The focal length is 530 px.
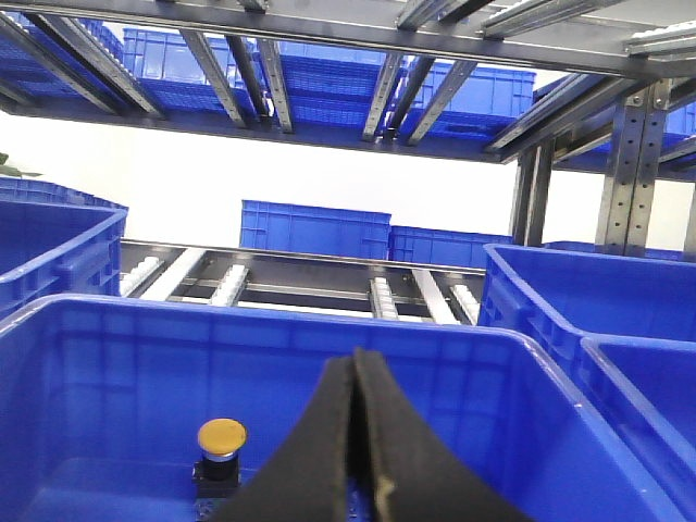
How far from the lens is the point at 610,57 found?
0.877 m

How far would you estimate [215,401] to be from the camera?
0.467m

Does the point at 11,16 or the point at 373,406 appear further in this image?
the point at 11,16

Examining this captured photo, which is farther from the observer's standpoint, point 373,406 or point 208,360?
point 208,360

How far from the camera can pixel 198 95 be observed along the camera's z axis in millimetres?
1321

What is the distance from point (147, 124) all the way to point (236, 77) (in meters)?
0.415

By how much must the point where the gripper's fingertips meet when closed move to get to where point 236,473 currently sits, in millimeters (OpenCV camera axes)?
(-92, 145, 306)

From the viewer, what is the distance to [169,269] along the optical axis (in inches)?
35.74

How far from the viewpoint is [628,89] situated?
1.016 metres

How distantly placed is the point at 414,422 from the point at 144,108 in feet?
4.931

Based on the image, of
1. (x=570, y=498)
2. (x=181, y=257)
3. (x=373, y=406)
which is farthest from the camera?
(x=181, y=257)

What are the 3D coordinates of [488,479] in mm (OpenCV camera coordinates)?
(122, 205, 481)

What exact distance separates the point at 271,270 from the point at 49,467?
1.933 ft

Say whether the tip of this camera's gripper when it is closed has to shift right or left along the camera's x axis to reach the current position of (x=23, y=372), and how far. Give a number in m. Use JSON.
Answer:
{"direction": "left", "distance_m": 0.248}

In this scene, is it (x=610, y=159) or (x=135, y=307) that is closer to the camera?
(x=135, y=307)

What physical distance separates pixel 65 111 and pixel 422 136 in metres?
0.975

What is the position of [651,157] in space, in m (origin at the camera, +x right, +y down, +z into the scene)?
(0.592, -0.183, 1.064)

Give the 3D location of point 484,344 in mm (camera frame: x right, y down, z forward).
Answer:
(113, 81, 457)

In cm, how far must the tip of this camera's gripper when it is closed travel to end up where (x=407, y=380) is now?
36.1

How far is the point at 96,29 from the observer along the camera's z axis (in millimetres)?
1093

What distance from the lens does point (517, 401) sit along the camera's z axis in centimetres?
44.5

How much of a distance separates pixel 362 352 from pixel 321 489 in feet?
0.162

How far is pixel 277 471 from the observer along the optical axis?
7.4cm

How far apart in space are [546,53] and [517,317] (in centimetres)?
50.9

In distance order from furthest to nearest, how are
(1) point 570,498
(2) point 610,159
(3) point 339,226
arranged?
(3) point 339,226
(2) point 610,159
(1) point 570,498

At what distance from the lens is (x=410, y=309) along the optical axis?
100.7cm

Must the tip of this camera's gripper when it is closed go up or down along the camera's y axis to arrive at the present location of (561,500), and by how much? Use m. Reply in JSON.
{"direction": "down", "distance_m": 0.137}
